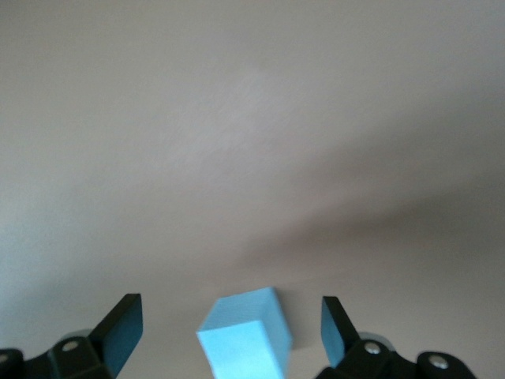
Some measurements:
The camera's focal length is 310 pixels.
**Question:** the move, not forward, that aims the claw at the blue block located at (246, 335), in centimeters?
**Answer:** right by 0.5; down by 6.2

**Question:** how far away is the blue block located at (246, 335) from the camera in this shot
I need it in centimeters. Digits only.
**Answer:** 23.7

